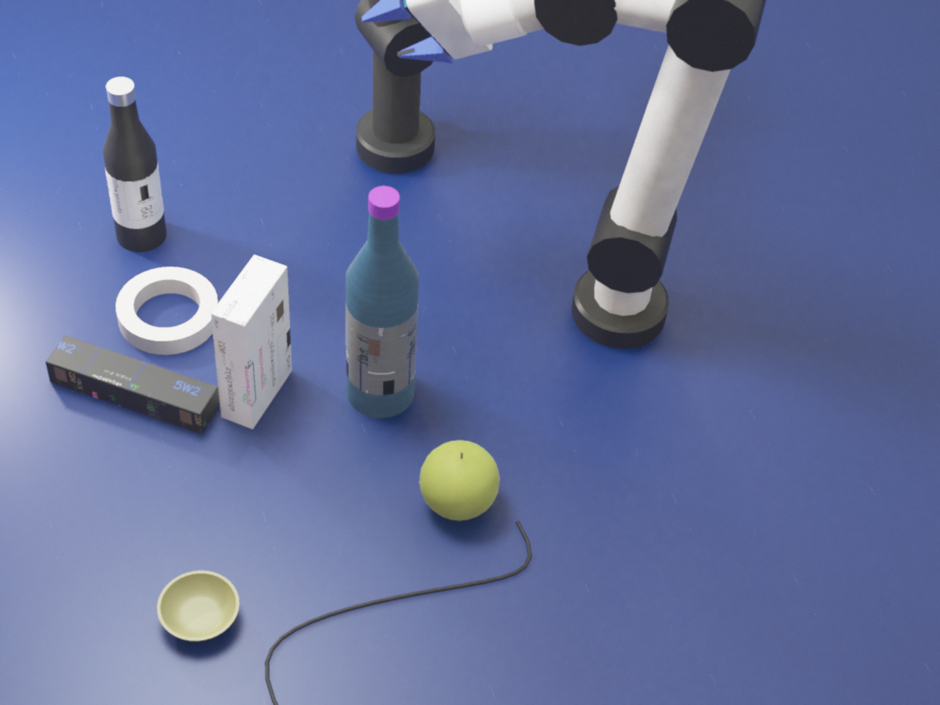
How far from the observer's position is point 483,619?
1.583m

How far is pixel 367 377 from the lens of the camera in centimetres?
169.4

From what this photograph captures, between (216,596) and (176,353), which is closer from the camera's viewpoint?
(216,596)

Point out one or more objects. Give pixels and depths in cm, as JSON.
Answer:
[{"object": "box", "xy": [133, 384], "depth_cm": 170.9}]

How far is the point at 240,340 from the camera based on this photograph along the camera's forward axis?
1.614 m

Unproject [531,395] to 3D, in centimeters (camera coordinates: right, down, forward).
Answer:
(6.9, 4.9, 177.6)

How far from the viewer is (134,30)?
2161 mm

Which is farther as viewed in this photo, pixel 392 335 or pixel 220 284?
pixel 220 284

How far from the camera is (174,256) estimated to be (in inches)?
74.27

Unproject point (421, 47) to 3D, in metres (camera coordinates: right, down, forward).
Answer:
(-0.052, -0.327, 1.688)

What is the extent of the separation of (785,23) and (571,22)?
2.560 ft

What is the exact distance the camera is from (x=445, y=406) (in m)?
1.759

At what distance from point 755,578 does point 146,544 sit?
62.9cm

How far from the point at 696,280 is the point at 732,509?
13.32 inches

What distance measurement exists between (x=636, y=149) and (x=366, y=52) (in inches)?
24.78

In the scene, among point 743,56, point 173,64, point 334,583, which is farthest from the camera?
point 173,64

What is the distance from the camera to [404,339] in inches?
65.25

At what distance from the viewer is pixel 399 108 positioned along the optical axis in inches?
76.53
